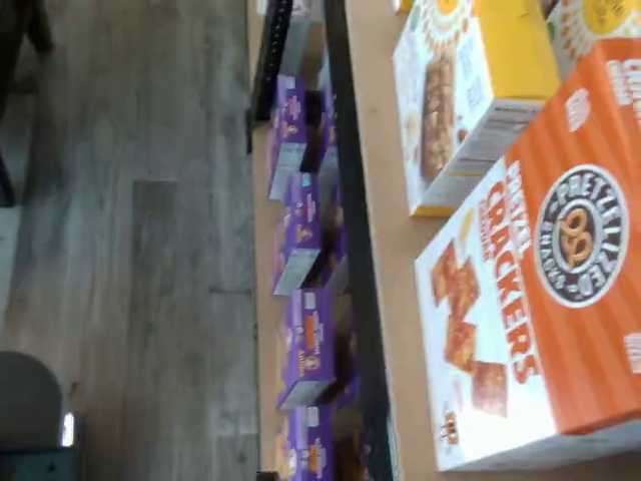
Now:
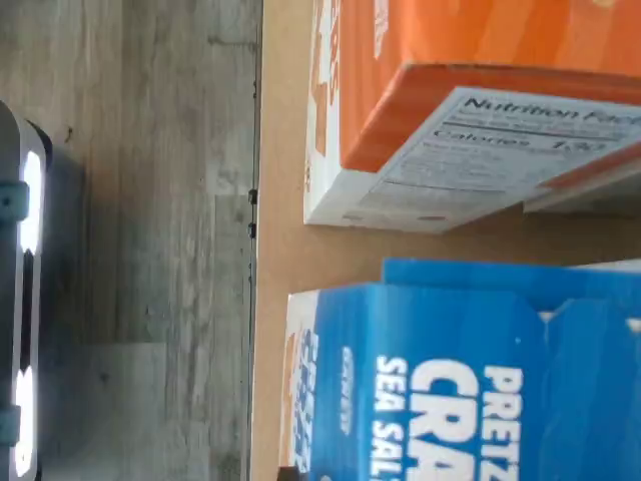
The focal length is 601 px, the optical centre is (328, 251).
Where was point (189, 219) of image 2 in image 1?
[192, 466]
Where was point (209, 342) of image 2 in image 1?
out of view
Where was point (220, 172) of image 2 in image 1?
[222, 413]
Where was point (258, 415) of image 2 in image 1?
out of view
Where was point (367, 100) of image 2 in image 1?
[623, 395]
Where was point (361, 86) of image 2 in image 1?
[605, 383]
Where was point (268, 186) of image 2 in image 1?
[406, 440]
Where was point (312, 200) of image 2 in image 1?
[472, 453]
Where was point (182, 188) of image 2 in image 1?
[185, 433]
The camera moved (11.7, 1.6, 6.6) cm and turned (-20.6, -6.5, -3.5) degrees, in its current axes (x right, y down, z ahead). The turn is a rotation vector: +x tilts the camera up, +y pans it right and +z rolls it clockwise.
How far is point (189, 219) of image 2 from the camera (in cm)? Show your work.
In image 1: (192, 466)
Lens distortion: small
With the camera's turn undone = (192, 466) rotated by (20.6, 6.5, 3.5) degrees = (263, 234)
Disparity in x = 263 - 189 = 74 px
Pixels from centre = 263 - 328 = -65 px
Depth = (focal length · move right - pixels from centre · move ahead) / disparity = (601 · 11.7 - (-65) · 6.6) / 74 = (7031.7 - (-429)) / 74 = 7460.7 / 74 = 100.8 cm
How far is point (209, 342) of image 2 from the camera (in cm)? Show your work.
In image 1: out of view, so can't triangulate
Depth ≈ 99.4 cm
